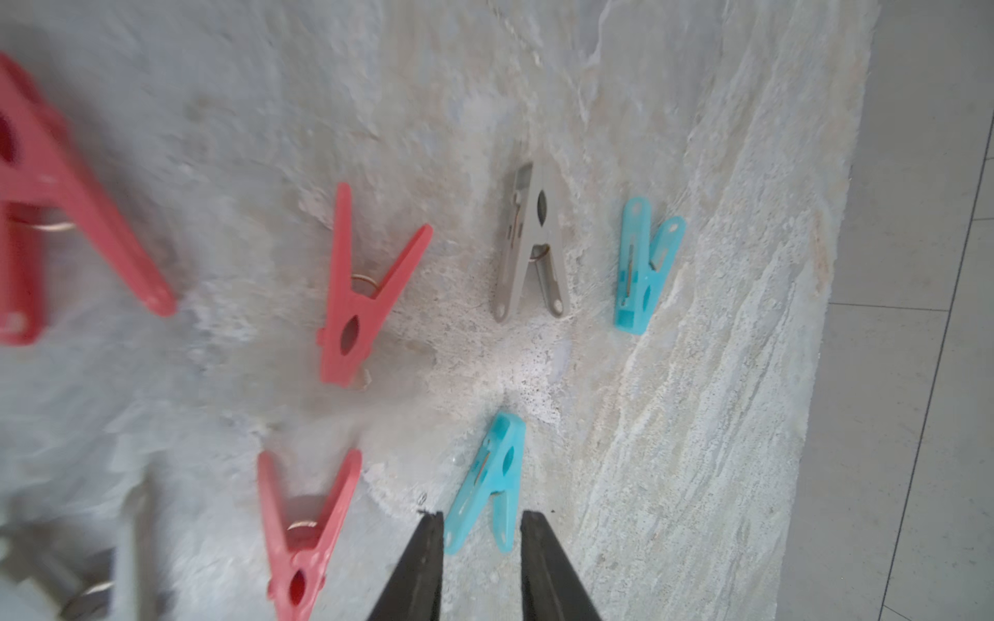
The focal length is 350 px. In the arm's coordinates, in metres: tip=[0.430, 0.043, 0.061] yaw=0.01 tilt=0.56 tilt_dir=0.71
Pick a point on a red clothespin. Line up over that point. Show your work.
Red clothespin: at (359, 309)
Spot straight below the gripper: (433, 454)
Offset right in the image: about -0.027 m
Offset up in the image: about 0.054 m
Image right, in the arm's axes = (cos(yaw), sin(yaw)) = (cos(0.01), sin(0.01)) = (1.000, 0.010)
Image up, in the arm's axes = (-sin(yaw), cos(yaw)) = (-0.010, 1.000)
Move = offset right * image right + offset up * image up = -0.027 * (1.000, 0.010) + 0.054 * (-0.010, 1.000) = (-0.028, 0.054) m
Goal = tip + move = (0.430, 0.043) + (-0.028, 0.054) = (0.402, 0.097) m
Distance to move = sqrt((-0.028)^2 + 0.054^2) = 0.061 m
Lined up to begin with (within 0.02 m)? 0.061 >= 0.02, so no
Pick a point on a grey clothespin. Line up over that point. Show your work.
Grey clothespin: at (533, 241)
Spot straight below the gripper: (433, 454)
Offset right in the image: about 0.035 m
Offset up in the image: about 0.077 m
Image right, in the arm's axes = (cos(yaw), sin(yaw)) = (cos(0.01), sin(0.01)) = (1.000, 0.010)
Image up, in the arm's axes = (-sin(yaw), cos(yaw)) = (-0.010, 1.000)
Move = offset right * image right + offset up * image up = 0.035 * (1.000, 0.010) + 0.077 * (-0.010, 1.000) = (0.034, 0.077) m
Goal = tip + move = (0.430, 0.043) + (0.034, 0.077) = (0.464, 0.120) m
Distance to move = sqrt(0.034^2 + 0.077^2) = 0.084 m
Lined up to begin with (within 0.02 m)? 0.084 >= 0.02, so no
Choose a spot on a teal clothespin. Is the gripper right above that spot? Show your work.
Teal clothespin: at (494, 473)
Spot straight below the gripper: (433, 454)
Offset right in the image: about 0.022 m
Offset up in the image: about -0.007 m
Image right, in the arm's axes = (cos(yaw), sin(yaw)) = (cos(0.01), sin(0.01)) = (1.000, 0.010)
Image up, in the arm's axes = (-sin(yaw), cos(yaw)) = (-0.010, 1.000)
Move = offset right * image right + offset up * image up = 0.022 * (1.000, 0.010) + (-0.007) * (-0.010, 1.000) = (0.022, -0.007) m
Goal = tip + move = (0.430, 0.043) + (0.022, -0.007) = (0.452, 0.036) m
Distance to move = sqrt(0.022^2 + (-0.007)^2) = 0.023 m
Lined up (within 0.02 m)? 0.023 >= 0.02, so no
